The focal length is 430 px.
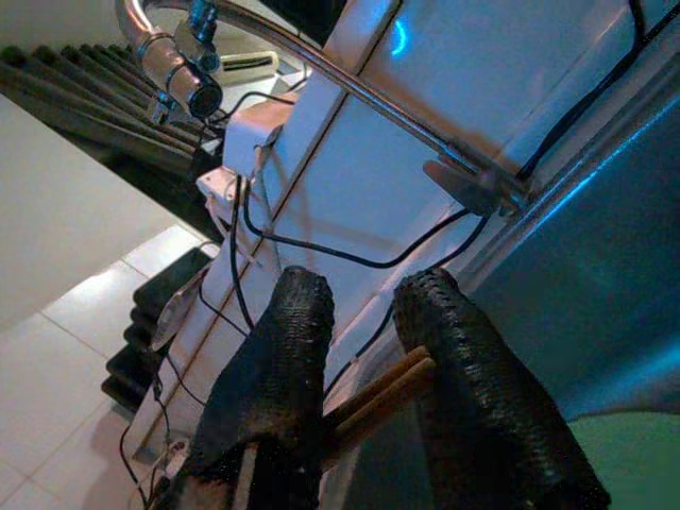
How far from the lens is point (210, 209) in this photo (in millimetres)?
517

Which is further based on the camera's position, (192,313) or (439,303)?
(192,313)

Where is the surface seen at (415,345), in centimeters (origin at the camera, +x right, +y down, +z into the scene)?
(1.6, 2.0, 8.6)

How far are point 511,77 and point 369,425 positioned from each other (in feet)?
1.26

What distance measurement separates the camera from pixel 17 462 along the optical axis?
76.3cm

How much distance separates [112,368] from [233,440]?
2.864 ft

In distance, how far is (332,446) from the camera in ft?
0.23

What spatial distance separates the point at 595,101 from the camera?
345mm

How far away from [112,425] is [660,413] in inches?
36.86

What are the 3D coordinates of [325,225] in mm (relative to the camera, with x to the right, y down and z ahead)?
(-16, -25, 502)

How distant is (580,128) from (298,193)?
29.1 centimetres

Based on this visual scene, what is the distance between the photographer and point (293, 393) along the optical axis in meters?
0.06

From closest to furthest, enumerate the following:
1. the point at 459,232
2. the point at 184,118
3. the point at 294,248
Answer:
the point at 184,118
the point at 459,232
the point at 294,248

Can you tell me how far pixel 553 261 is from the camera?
33.4 centimetres

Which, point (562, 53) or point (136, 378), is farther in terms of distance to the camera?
point (136, 378)

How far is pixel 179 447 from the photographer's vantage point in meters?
0.77

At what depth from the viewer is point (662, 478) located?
269 millimetres

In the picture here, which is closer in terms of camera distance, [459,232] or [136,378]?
[459,232]

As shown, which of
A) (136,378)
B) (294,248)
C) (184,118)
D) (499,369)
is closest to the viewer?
(499,369)

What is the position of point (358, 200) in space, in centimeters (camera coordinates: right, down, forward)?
(2.2, -5.2, 47.3)

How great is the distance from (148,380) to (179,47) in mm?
736

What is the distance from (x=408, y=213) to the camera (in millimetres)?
460

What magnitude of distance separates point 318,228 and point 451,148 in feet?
0.66
